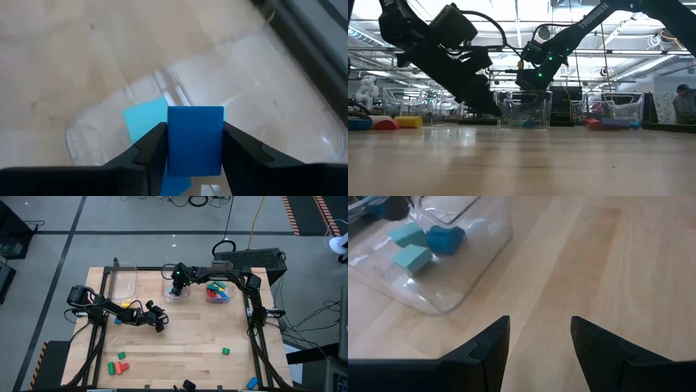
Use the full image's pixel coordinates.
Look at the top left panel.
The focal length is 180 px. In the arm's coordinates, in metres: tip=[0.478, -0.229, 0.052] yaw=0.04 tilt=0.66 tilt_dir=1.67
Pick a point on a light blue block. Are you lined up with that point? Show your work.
Light blue block: at (145, 118)
Spot straight below the gripper: (192, 129)
Gap right in the picture ≈ -0.036 m
Gap up in the picture ≈ 0.013 m
Picture right, in the arm's axes = (cos(yaw), sin(yaw)) = (cos(0.04), sin(0.04)) = (0.999, 0.040)
Picture up, in the arm's axes = (-sin(yaw), cos(yaw)) = (-0.040, 0.999)
Move = gap right × picture right + gap up × picture up = -0.036 × (0.999, 0.040) + 0.013 × (-0.040, 0.999) = (-0.036, 0.012) m
Target = tip + move = (0.478, -0.229) + (-0.036, 0.012) = (0.442, -0.217) m
Length of the move = √((-0.036)² + 0.012²) = 0.038 m
Lined up (within 0.02 m)? 0.038 ≥ 0.02, so no
